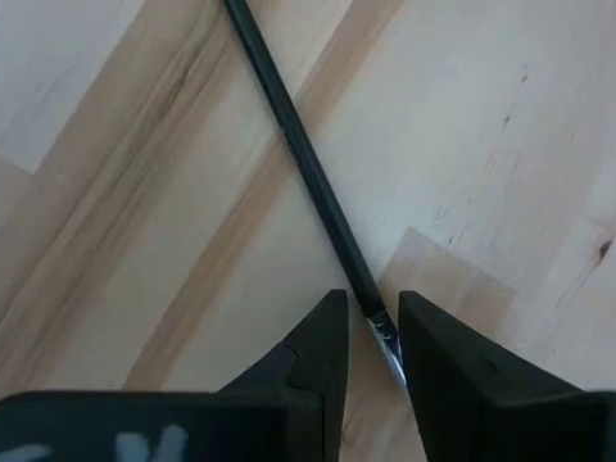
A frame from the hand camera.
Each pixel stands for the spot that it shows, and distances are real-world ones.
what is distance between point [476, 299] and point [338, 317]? about 1.7 inches
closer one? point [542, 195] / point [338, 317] point [338, 317]
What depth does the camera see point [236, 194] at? about 4.0 inches
